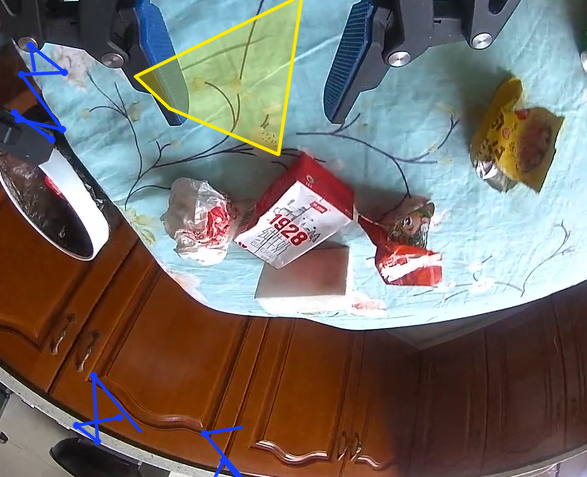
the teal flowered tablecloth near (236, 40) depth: 14.4 cm
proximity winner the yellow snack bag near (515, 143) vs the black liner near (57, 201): the yellow snack bag
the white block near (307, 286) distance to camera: 25.5 cm
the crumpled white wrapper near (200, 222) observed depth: 20.7 cm
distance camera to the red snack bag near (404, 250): 19.7 cm
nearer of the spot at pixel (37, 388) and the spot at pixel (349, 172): the spot at pixel (349, 172)
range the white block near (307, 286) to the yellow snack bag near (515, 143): 19.0 cm
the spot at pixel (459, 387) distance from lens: 100.9 cm
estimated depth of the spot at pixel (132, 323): 60.9 cm
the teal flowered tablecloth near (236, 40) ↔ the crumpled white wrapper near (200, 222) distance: 12.3 cm
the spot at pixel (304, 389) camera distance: 82.9 cm
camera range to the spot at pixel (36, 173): 30.8 cm
